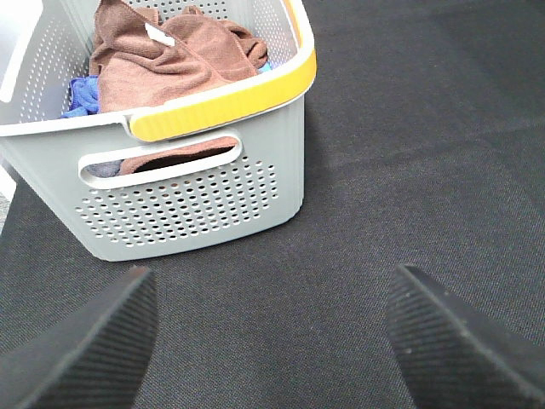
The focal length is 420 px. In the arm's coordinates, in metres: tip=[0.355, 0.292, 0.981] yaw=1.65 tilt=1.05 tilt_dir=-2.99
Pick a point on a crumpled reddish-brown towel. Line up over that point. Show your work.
Crumpled reddish-brown towel: pixel (171, 60)
Where the gripper would land: below the picture
Gap right in the picture ≈ -0.129 m
Gap up in the picture ≈ 0.368 m
Picture right, in the arm's axes = (cos(yaw), sin(yaw)) = (cos(1.65), sin(1.65)) = (-0.079, 0.997)
Picture up, in the arm's axes = (-sin(yaw), cos(yaw)) = (-0.997, -0.079)
Move = gap right × picture right + gap up × picture up = -0.129 × (-0.079, 0.997) + 0.368 × (-0.997, -0.079) = (-0.357, -0.158) m
Target = tip + move = (0.355, 0.292) + (-0.357, -0.158) = (-0.002, 0.134) m
Distance to move = √((-0.357)² + (-0.158)²) = 0.390 m
Lined up before the move (within 0.02 m)? 0.390 ≥ 0.02, so no
